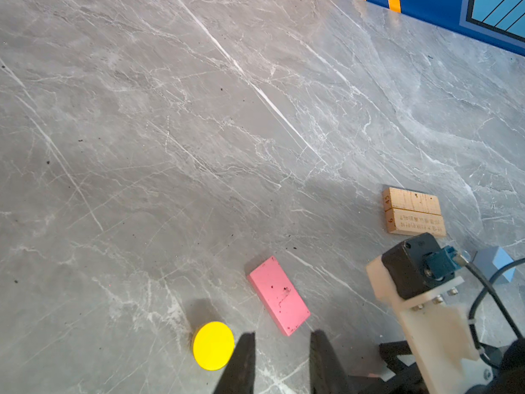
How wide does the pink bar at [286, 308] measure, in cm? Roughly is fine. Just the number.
3
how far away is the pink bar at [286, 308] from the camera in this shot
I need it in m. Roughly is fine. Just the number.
0.25
